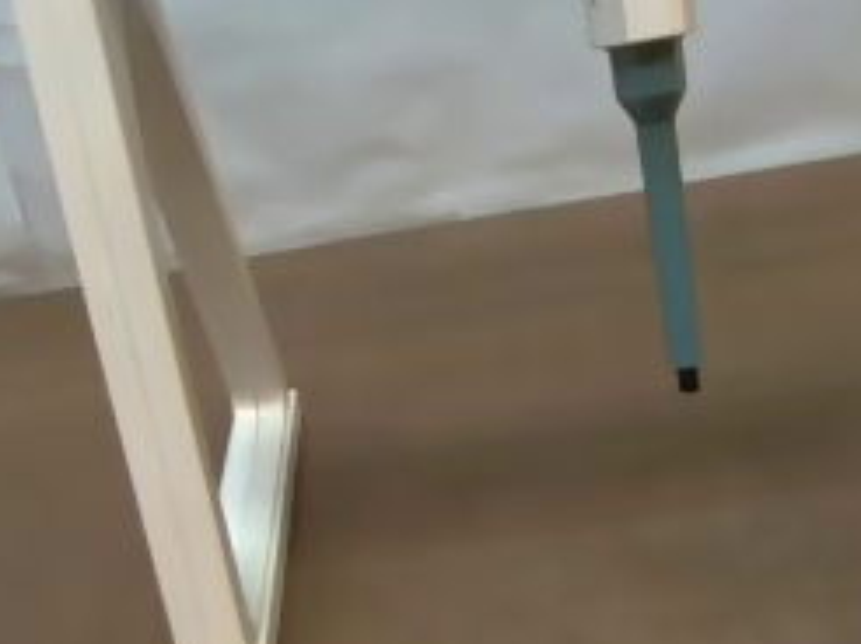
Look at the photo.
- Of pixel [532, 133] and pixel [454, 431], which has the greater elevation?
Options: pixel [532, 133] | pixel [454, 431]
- pixel [532, 133]
